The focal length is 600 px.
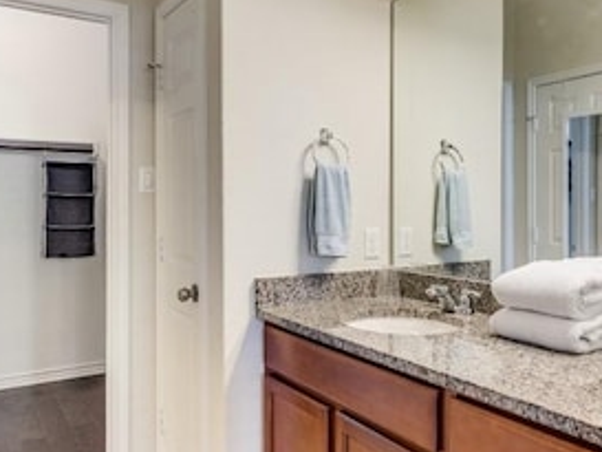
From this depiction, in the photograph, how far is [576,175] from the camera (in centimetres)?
171

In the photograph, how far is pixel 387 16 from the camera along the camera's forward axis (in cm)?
226

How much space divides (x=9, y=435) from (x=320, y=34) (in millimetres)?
2603

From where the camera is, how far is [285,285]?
2.08m

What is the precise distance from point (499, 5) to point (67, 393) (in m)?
3.41

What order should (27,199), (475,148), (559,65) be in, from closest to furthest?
(559,65), (475,148), (27,199)

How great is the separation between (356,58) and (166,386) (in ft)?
4.95

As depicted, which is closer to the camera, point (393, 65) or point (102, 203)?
point (393, 65)

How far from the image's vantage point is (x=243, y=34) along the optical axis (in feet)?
6.52

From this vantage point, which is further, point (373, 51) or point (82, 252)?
point (82, 252)

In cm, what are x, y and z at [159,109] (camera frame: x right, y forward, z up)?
(-55, 257, 48)

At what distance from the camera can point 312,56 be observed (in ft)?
6.93

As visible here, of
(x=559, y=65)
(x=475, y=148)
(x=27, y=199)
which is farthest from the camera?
(x=27, y=199)

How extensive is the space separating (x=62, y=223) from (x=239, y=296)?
2561 mm

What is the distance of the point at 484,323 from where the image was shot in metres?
1.78

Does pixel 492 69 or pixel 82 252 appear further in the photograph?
pixel 82 252

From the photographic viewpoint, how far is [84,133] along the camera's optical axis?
4.39 meters

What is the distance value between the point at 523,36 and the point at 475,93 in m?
0.28

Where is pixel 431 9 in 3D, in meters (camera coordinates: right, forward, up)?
(0.49, 2.16, 0.80)

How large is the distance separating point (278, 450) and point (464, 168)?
3.70 ft

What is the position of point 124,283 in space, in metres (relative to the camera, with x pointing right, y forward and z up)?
(-0.69, 2.60, -0.23)

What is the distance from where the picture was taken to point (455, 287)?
2.01 m

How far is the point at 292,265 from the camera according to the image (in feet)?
6.90
